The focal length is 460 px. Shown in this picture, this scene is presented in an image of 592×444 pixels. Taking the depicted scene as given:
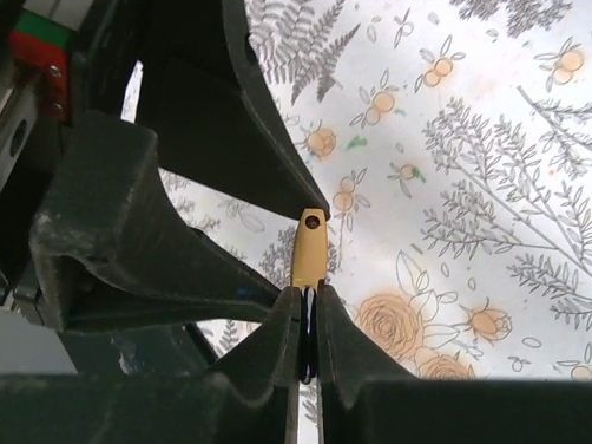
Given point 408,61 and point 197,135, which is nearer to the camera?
point 197,135

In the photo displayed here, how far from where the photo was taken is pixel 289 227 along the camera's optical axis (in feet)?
0.958

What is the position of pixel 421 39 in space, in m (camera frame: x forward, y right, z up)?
(0.253, 0.069, 0.100)

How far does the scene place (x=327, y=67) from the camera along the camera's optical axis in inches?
11.09

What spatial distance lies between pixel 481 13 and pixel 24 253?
0.234 metres

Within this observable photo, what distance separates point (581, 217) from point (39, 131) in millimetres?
222

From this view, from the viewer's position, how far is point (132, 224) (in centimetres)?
7.3

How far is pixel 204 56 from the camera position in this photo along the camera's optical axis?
11.7 cm

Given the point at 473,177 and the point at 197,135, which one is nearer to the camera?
the point at 197,135

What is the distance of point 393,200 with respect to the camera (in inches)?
10.20

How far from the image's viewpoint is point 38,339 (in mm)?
426

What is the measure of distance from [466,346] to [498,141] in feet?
0.352

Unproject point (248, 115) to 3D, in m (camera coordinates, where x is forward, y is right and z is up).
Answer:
(0.132, -0.013, 0.030)

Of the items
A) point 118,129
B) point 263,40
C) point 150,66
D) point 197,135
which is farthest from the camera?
point 263,40

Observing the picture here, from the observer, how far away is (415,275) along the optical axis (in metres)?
0.251

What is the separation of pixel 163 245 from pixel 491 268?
0.188m

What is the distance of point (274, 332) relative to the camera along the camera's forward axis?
102 millimetres

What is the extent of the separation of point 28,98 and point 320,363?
0.065 metres

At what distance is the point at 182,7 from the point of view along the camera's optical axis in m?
0.105

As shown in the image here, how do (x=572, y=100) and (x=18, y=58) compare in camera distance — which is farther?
(x=572, y=100)

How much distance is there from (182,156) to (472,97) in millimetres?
159

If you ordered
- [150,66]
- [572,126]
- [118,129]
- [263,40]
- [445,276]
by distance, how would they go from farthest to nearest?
[263,40]
[445,276]
[572,126]
[150,66]
[118,129]

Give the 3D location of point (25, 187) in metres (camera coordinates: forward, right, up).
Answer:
(0.104, -0.060, 0.008)
